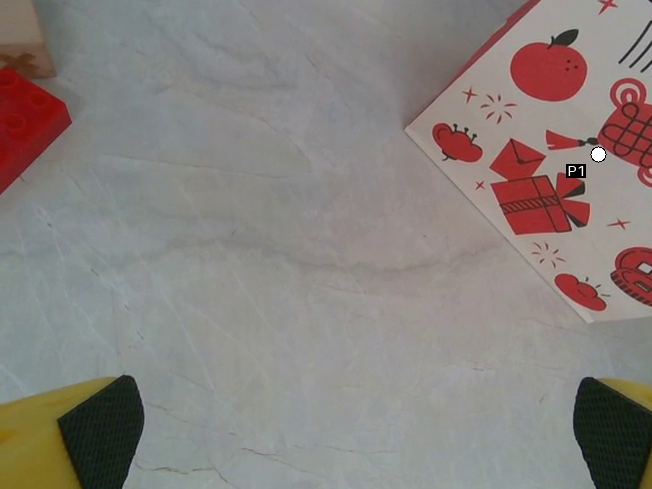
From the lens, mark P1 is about 25.1 centimetres away.
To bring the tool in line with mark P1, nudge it right.
